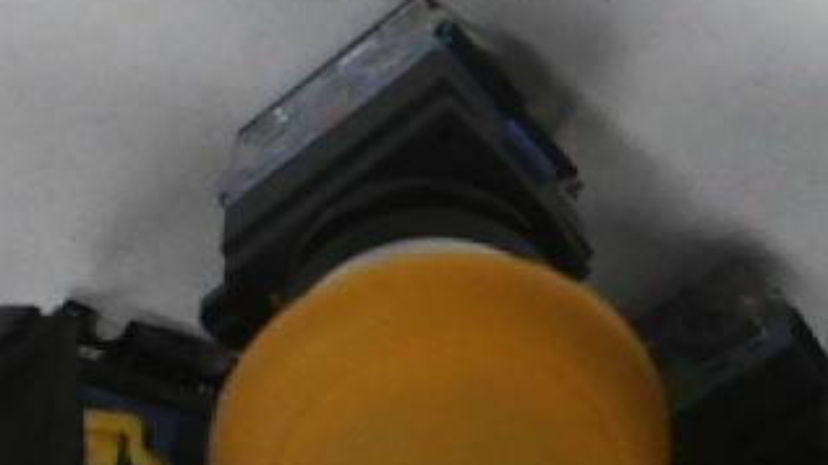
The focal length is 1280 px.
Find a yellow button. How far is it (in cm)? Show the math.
Location: (437, 463)
Edge pixels: (212, 458), (667, 458)
Size in pixels = 667 − 212 = 455 px
Physical size ≈ 3.8 cm
Depth = focal length × physical size / size in pixels = 1280 × 3.8 / 455 = 10.7 cm
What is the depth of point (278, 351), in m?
0.103
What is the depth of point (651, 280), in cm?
18.9
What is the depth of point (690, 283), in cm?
19.0
